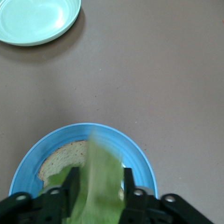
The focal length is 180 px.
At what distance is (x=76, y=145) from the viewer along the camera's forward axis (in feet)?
0.864

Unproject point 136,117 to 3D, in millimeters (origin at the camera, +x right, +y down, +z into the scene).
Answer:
(41, 10, 302)

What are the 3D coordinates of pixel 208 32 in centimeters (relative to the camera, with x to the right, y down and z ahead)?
(19.8, -16.3, 36.6)

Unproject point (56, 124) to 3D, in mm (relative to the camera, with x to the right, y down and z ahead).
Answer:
(-91, 21, 297)

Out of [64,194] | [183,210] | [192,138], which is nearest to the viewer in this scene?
[183,210]

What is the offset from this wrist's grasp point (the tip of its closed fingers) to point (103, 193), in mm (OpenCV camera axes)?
(1, 16, 5)

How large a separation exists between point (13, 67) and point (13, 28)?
8.5cm

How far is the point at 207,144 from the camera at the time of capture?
0.288m

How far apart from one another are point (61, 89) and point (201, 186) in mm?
275

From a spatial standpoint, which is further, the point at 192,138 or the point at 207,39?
the point at 207,39

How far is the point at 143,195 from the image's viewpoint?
113mm

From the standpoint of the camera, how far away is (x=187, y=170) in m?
0.274

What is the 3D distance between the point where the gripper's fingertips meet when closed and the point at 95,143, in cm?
4.9

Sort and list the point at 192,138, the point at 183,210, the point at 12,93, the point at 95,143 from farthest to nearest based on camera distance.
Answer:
the point at 12,93 → the point at 192,138 → the point at 95,143 → the point at 183,210

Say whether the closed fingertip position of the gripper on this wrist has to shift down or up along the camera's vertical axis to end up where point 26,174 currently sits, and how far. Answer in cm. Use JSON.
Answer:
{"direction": "down", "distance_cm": 2.6}

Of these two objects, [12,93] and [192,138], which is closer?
[192,138]

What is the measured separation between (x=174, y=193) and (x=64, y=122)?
0.664 ft

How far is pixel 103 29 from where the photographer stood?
366 mm

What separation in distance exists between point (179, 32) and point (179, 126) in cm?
19.9

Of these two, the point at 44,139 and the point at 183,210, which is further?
the point at 44,139

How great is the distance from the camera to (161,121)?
300mm

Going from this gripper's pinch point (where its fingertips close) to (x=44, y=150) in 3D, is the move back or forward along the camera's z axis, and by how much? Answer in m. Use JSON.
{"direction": "forward", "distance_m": 0.099}

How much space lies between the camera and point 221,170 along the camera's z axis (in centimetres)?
27.4

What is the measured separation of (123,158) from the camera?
0.269 m

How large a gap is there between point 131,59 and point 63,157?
21.3 cm

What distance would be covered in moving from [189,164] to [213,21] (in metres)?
0.304

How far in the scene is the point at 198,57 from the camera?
13.58 inches
